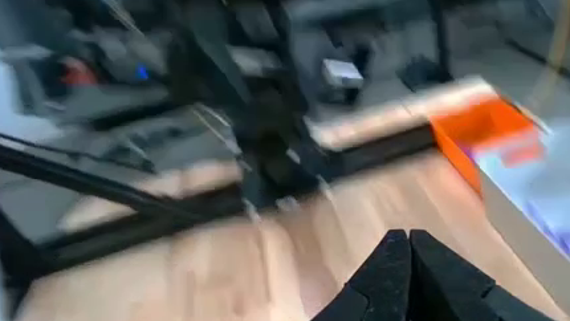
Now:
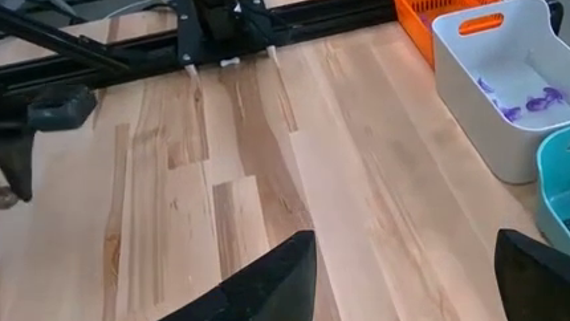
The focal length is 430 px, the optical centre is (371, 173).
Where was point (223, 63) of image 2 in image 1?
[278, 201]
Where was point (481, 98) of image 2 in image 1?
[533, 229]
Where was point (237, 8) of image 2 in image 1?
[294, 154]
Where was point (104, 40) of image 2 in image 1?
[175, 193]
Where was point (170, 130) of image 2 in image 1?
[234, 274]
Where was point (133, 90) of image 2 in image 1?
[200, 236]
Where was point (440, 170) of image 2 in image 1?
hidden
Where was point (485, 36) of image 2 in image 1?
[529, 166]
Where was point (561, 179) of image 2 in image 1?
out of view
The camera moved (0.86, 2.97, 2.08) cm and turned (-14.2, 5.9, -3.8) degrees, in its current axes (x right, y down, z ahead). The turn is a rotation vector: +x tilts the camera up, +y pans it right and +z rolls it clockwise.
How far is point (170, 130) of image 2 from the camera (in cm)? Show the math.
In image 1: (234, 274)
Lens distortion: small
With the camera's turn undone = (234, 274) rotated by (14.2, -5.9, 3.8) degrees = (184, 157)
Shift in y = 157 - 130 = 27 px
Pixels from centre = 157 - 173 = -16 px
Depth = (focal length × move down - pixels from centre × move ahead) / shift = (430 × 2.97 - (-16) × 2.08) / 27 = (1277.1 - (-33.28)) / 27 = 1310.38 / 27 = 48.5 cm
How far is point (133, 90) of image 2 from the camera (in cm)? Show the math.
In image 1: (200, 236)
Lens distortion: small
With the camera's turn undone = (200, 236) rotated by (14.2, -5.9, 3.8) degrees = (146, 116)
Shift in y = 116 - 90 = 26 px
Pixels from centre = 116 - 173 = -57 px
Depth = (focal length × move down - pixels from centre × move ahead) / shift = (430 × 2.97 - (-57) × 2.08) / 26 = (1277.1 - (-118.56)) / 26 = 1395.66 / 26 = 53.7 cm
